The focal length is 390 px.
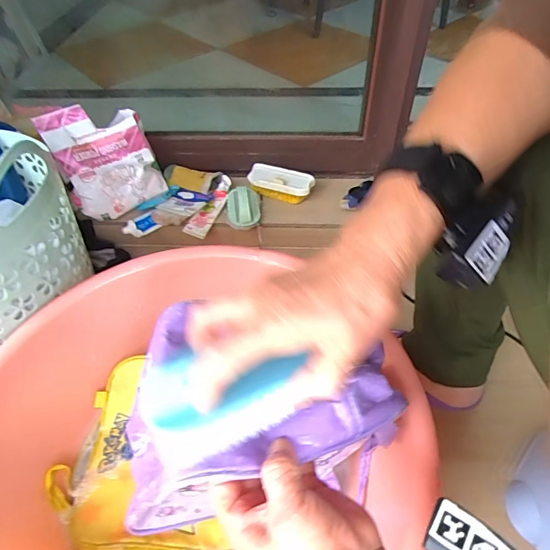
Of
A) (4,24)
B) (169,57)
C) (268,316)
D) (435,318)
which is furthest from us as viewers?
(169,57)

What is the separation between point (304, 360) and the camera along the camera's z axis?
9.43 inches

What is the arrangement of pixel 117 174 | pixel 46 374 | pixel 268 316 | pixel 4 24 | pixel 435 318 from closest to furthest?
pixel 268 316, pixel 435 318, pixel 46 374, pixel 117 174, pixel 4 24

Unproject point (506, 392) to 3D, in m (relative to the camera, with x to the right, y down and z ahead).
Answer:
(0.337, 0.172, 0.572)

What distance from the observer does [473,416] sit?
0.55 m

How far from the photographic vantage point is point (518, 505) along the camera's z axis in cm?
48.5

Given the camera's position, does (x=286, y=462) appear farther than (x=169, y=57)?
No

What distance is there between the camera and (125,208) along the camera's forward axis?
0.77 m

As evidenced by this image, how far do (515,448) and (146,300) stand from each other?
0.55 m

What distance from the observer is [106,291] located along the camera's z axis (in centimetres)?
53.4

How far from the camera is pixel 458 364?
500 mm

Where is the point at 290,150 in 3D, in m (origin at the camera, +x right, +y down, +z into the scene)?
(0.032, -0.258, 0.814)

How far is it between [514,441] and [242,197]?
0.59 metres

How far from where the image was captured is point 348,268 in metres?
0.25

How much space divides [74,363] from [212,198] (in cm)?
39.4

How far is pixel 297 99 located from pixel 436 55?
523mm

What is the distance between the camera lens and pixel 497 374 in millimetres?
607

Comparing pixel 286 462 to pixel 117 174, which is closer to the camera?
pixel 286 462

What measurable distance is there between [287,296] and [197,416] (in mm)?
89

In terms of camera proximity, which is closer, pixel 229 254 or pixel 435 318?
pixel 435 318

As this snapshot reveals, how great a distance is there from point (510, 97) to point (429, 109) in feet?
0.16

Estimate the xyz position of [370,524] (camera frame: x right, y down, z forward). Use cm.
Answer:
(6.0, 15.8, 24.7)

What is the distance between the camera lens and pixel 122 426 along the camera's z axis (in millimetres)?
560
